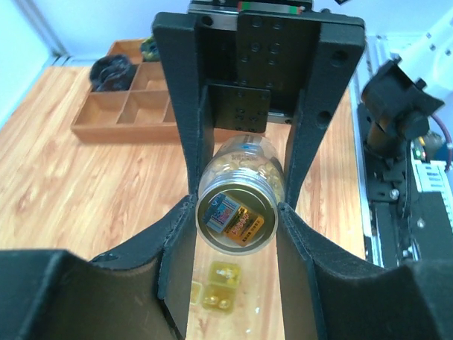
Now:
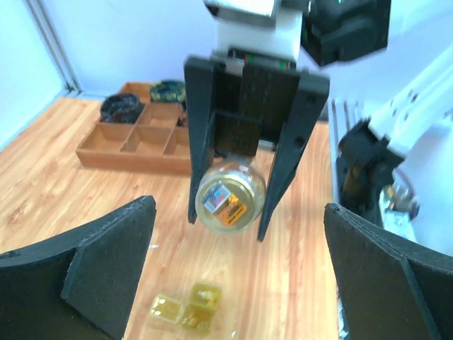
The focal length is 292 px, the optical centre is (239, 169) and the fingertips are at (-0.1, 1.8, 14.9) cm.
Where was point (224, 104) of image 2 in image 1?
[218, 71]
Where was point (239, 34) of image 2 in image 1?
out of view
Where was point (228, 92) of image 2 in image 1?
[221, 55]
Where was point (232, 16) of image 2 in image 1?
out of view
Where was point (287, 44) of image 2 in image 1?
out of view
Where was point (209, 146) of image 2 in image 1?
[206, 129]
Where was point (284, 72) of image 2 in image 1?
[296, 21]
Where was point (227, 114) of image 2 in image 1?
[223, 85]
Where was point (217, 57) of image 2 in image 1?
[199, 10]
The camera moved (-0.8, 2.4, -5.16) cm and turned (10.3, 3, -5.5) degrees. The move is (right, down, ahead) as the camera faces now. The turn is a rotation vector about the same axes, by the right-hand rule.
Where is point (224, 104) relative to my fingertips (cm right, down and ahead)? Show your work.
In image 1: (218, 71)
Lens distortion: small
With the camera's turn undone = (218, 71) rotated by (-10.3, -3, 5.5) degrees = (210, 124)
Parallax in y = 124 - 104 = 20 px
Pixels from centre = 124 - 169 = -45 px
Depth = (focal length * move down - pixels from centre * move ahead) / parallax = (292 * 2.4 - (-45) * (-5.16)) / 20 = (700.8 - 232.2) / 20 = 468.6 / 20 = 23.4 cm
Right of the camera = (x - centre x) * depth / focal length = (224 - 239) * 23.4 / 292 = -1.2 cm
Down from the camera = (y - centre y) * depth / focal length = (104 - 169) * 23.4 / 292 = -5.2 cm
Offset = (right, down, depth) - fingertips = (-1.2, -5.2, 23.4) - (-0.1, 1.8, 14.9) = (-1.1, -7.0, 8.5) cm
If I closed now, would that point be between the fingertips? no
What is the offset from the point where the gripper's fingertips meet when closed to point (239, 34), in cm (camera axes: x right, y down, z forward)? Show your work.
In image 1: out of view, so can't triangulate
Estimated depth: about 19.6 cm
Right of the camera = (x - centre x) * depth / focal length = (239 - 239) * 19.6 / 292 = 0.0 cm
Down from the camera = (y - centre y) * depth / focal length = (34 - 169) * 19.6 / 292 = -9.1 cm
Offset = (right, down, depth) - fingertips = (0.0, -9.1, 19.6) - (-0.1, 1.8, 14.9) = (0.1, -10.9, 4.7) cm
If I closed now, would that point be between the fingertips? no
